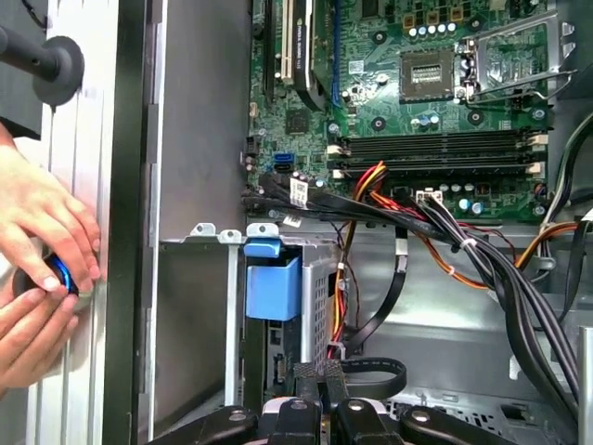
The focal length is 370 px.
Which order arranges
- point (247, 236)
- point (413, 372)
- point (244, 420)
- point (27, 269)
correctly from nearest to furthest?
point (244, 420) < point (247, 236) < point (413, 372) < point (27, 269)

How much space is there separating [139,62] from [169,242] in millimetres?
96

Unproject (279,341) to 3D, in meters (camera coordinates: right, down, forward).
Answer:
(-0.009, 0.061, 0.189)

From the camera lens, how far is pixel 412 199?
10.05 inches

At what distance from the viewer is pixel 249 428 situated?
0.098 m

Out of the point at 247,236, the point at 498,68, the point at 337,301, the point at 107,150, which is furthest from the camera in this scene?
the point at 107,150

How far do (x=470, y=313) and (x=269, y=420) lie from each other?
245mm

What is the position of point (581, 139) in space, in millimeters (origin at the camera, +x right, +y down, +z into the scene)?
(203, -59, 261)

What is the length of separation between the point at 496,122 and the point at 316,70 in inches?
5.68

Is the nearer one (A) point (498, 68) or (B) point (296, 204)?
(B) point (296, 204)

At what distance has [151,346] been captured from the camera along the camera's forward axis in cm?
19.0

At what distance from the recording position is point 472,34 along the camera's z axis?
29.0 centimetres

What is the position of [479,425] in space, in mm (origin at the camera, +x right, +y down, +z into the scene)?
(134, 148, 265)

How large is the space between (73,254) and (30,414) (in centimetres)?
22.5

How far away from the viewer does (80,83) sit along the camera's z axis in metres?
0.435

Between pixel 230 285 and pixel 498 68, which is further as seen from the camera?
pixel 498 68

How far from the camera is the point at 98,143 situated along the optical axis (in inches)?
16.67

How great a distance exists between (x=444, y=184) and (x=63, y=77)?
0.444m

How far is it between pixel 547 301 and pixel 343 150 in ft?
0.577

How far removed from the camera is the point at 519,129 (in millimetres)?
271

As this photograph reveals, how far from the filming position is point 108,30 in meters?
0.428

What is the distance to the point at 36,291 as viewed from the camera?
0.364 meters
